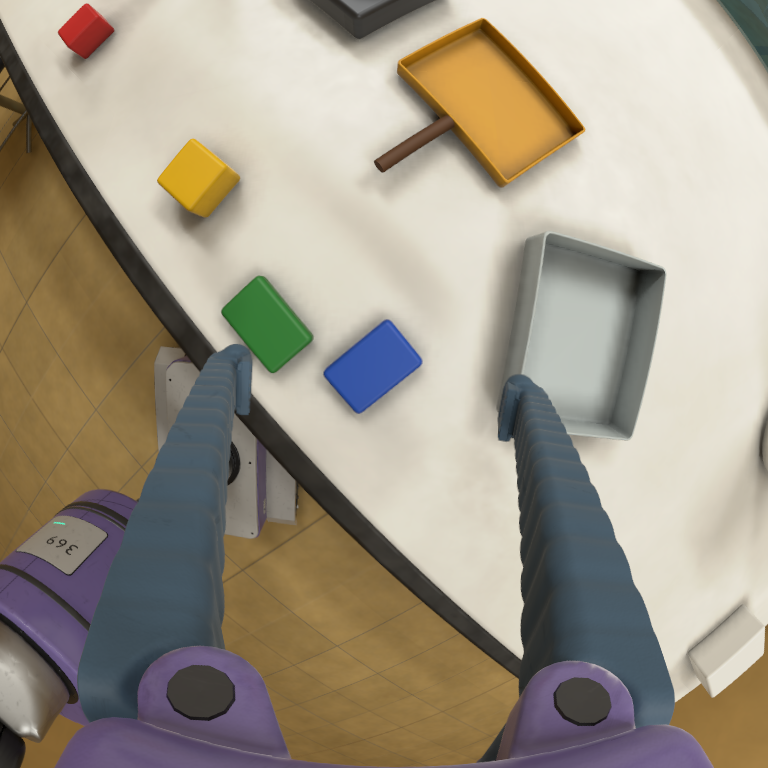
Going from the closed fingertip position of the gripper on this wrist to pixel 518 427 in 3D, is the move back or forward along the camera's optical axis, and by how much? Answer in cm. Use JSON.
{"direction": "back", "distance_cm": 6.5}

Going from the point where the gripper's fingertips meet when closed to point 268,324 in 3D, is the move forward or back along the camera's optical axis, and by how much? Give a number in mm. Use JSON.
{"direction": "forward", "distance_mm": 88}

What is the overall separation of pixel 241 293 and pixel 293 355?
84mm

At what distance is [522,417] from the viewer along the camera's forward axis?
0.232m

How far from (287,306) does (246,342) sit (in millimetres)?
57

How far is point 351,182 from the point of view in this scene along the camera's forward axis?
0.380m

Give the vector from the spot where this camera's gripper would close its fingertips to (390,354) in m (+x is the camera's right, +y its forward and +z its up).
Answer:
(0.012, 0.097, 0.033)

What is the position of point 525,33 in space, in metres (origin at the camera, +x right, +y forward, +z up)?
(0.173, 0.332, 0.428)

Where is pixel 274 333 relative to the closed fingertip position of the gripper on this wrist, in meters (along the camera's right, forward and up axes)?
(-0.106, 0.090, 0.055)

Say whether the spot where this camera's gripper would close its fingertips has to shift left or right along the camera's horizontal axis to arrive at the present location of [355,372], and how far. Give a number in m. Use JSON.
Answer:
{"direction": "left", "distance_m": 0.024}

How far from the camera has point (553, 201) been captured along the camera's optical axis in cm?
38.5

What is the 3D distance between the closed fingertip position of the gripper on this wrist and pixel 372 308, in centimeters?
13.6

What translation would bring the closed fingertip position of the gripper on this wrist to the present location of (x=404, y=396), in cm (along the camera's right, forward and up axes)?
(2.7, 13.0, -1.0)

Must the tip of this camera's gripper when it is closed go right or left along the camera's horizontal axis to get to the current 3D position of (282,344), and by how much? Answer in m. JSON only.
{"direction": "left", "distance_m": 0.098}

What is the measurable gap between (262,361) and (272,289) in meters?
0.075

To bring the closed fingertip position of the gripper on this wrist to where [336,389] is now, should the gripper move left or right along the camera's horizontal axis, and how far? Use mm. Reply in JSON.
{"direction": "left", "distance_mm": 44}

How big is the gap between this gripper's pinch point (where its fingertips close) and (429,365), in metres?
0.136

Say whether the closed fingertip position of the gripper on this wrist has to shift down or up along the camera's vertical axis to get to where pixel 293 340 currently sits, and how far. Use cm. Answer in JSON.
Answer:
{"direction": "up", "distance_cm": 4.7}

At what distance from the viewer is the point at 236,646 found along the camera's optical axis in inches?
63.35

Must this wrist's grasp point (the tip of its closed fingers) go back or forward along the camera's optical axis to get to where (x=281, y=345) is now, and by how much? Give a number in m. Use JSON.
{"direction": "forward", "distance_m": 0.093}
